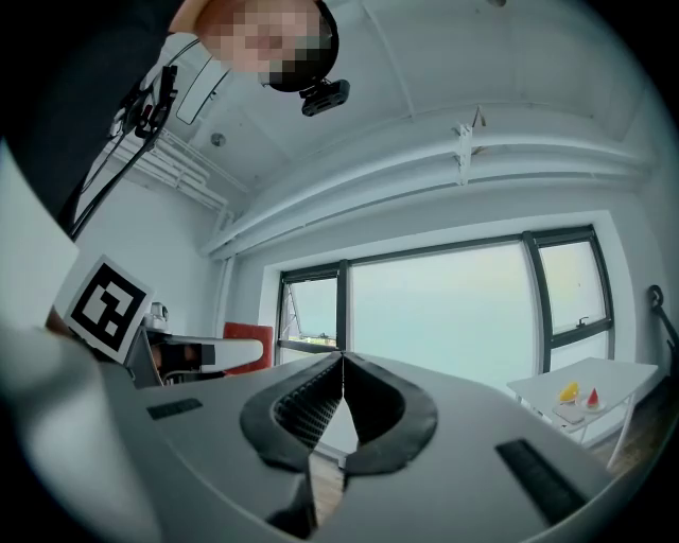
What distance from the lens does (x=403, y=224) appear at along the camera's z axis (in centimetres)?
109.5

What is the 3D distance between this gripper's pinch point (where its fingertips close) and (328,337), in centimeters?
176.5

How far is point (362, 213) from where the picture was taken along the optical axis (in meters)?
1.239

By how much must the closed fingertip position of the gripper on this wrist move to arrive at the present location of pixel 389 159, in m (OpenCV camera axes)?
(0.255, -0.620, 0.605)

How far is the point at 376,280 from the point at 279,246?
3.652 feet

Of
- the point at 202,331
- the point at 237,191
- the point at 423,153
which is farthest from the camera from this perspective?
the point at 237,191

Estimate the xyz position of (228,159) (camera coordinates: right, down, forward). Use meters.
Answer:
(-1.597, -1.559, 1.720)

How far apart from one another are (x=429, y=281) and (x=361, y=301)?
62.6 cm

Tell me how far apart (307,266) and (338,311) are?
655 mm

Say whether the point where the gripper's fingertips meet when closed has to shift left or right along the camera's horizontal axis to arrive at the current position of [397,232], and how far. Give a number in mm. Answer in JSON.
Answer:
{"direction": "right", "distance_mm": 407}

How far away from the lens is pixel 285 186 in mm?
1735

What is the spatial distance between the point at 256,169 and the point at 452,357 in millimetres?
3137

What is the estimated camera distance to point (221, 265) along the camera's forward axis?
7.139 feet

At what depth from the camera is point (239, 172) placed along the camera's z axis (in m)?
1.955

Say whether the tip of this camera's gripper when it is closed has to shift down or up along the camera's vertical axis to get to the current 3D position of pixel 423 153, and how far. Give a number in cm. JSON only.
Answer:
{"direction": "up", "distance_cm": 63.6}

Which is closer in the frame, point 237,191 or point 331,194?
point 331,194

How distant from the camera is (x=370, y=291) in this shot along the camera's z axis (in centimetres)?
145.6

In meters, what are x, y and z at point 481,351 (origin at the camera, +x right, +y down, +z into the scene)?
(1.044, 0.614, 0.896)

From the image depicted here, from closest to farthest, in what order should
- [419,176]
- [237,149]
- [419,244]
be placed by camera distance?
[419,176]
[419,244]
[237,149]

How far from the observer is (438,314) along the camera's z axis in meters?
1.129

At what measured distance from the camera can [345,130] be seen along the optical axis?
4.797 ft

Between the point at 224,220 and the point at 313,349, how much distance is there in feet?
7.492

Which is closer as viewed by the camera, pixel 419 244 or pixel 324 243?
pixel 419 244

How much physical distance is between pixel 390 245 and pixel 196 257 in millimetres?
2598

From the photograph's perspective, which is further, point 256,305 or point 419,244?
point 256,305

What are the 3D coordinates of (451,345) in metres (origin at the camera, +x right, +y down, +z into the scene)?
(0.839, 0.578, 1.020)

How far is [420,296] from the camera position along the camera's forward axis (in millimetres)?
1236
